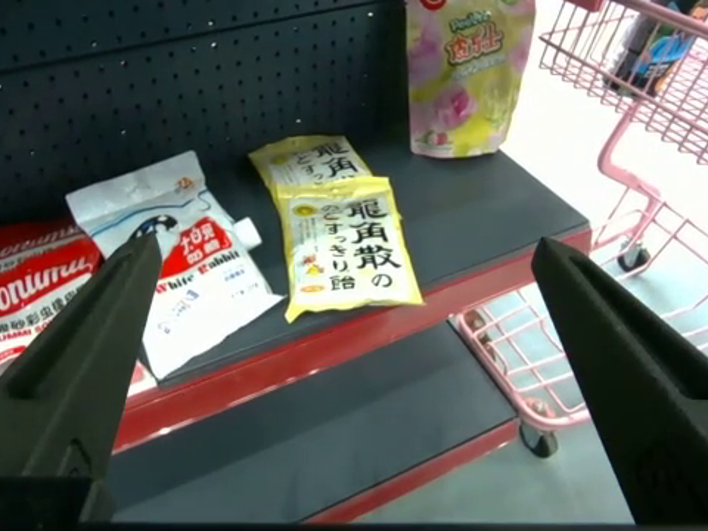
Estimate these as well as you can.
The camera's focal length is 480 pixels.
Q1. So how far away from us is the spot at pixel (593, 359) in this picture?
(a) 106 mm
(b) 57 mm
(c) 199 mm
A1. a

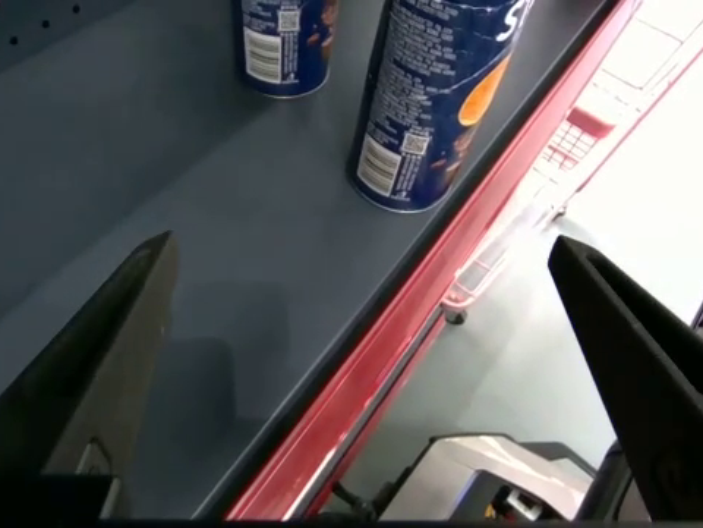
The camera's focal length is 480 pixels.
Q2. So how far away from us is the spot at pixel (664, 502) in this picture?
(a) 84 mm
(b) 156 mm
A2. a

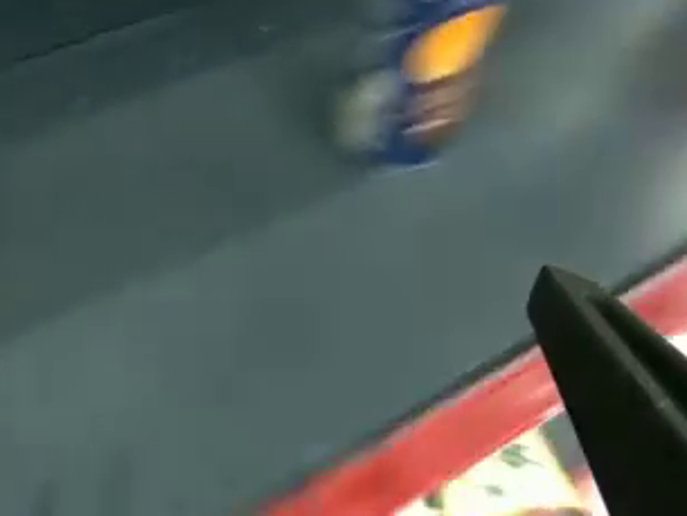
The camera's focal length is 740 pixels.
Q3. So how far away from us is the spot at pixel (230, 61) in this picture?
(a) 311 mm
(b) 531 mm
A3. b

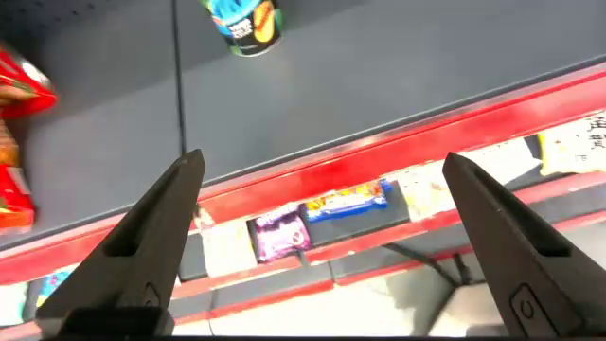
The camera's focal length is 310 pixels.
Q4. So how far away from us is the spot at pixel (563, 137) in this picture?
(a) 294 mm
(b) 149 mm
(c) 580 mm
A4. c

